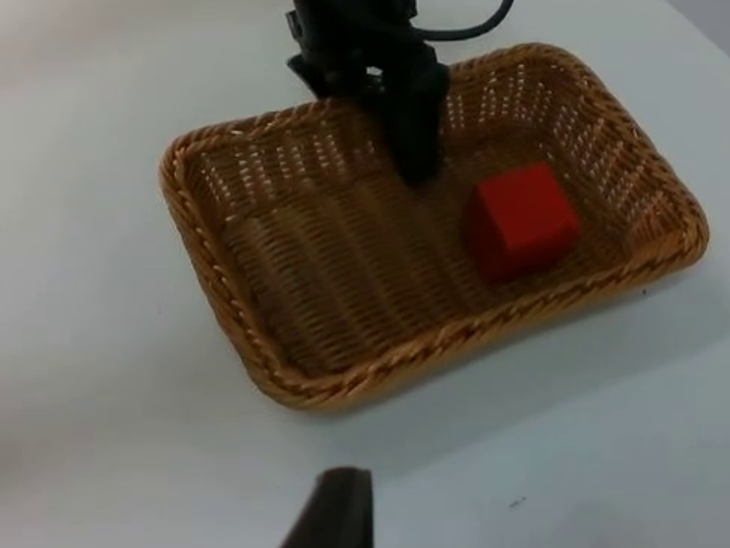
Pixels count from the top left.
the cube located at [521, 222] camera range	53.6 cm
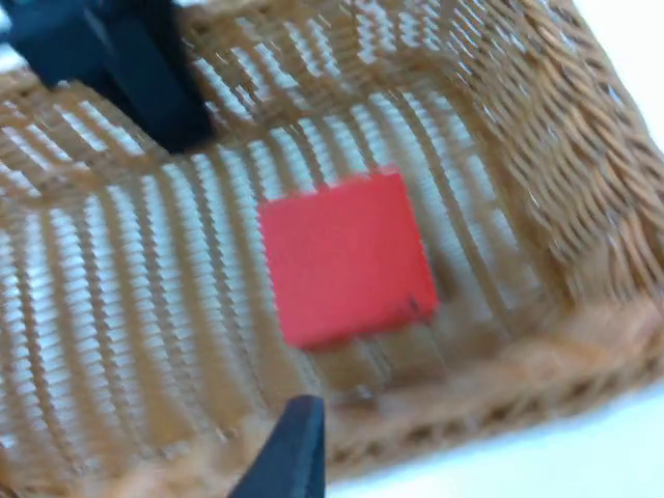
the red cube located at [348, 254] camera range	21.3 cm
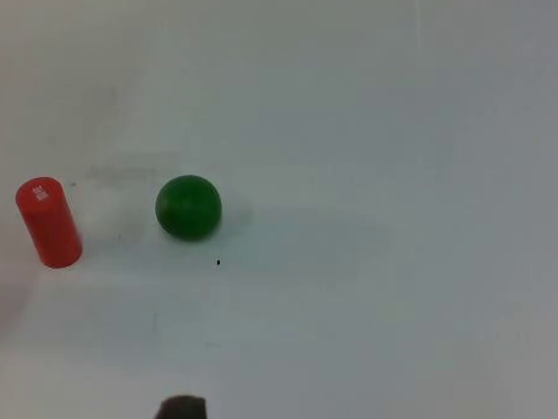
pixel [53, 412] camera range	41.7 cm
